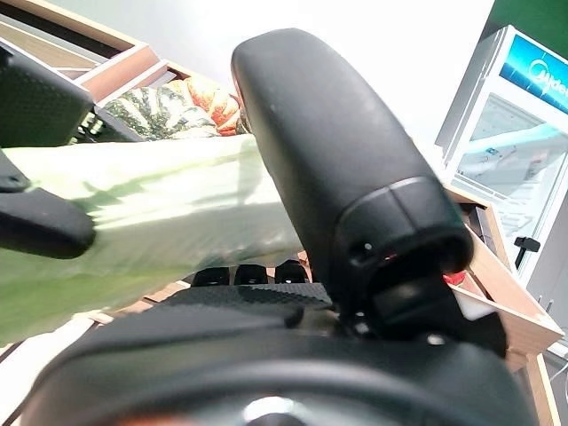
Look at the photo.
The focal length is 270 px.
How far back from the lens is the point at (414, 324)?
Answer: Estimated at 5.3 centimeters.
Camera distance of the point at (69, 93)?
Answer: Roughly 16.2 centimeters from the viewpoint.
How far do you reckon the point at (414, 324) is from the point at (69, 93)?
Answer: Around 21.0 centimeters.
